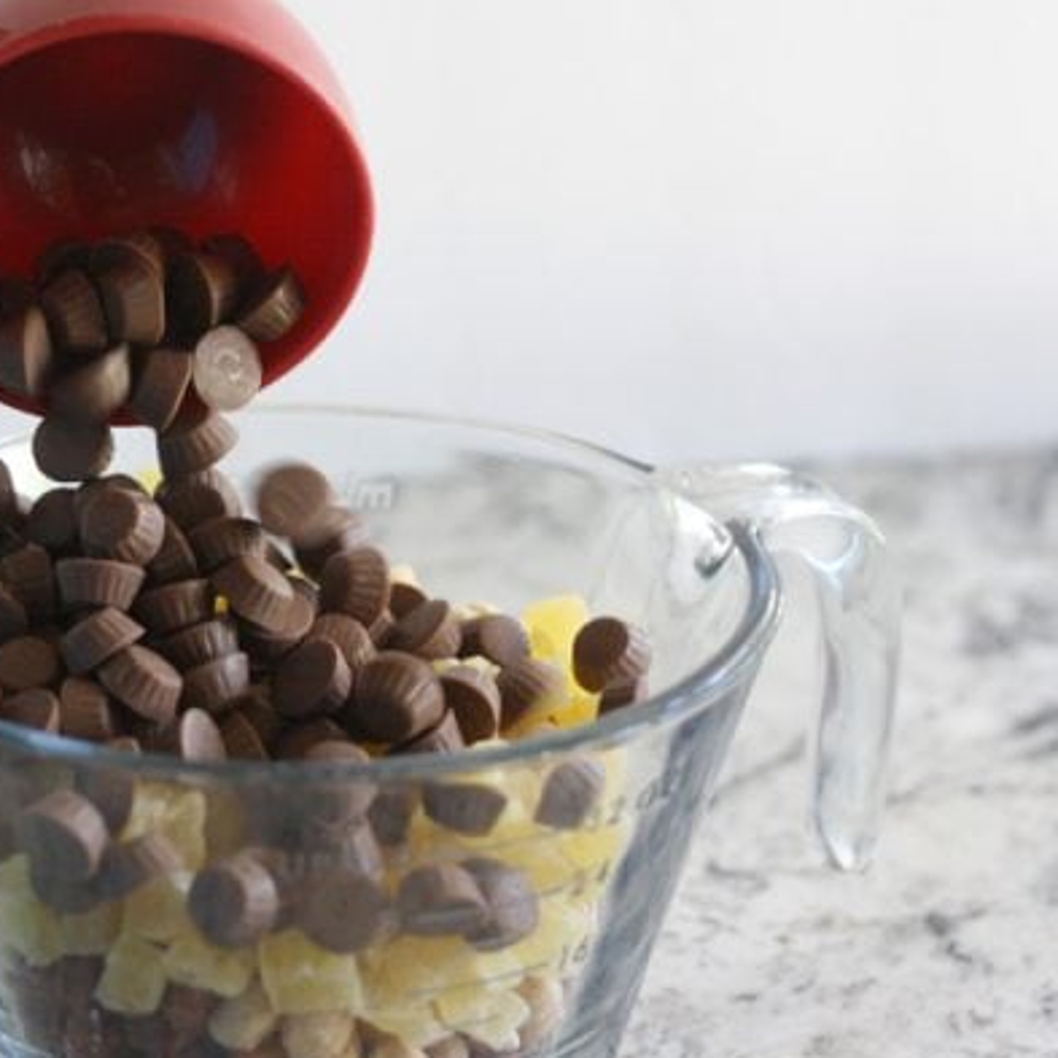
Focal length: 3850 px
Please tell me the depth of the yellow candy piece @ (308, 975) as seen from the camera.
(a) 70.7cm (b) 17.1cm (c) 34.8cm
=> a
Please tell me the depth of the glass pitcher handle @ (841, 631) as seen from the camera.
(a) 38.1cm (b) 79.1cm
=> b
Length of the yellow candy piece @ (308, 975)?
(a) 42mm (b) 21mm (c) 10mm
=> b
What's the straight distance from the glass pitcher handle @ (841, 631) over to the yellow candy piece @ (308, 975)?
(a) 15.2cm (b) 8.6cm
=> a
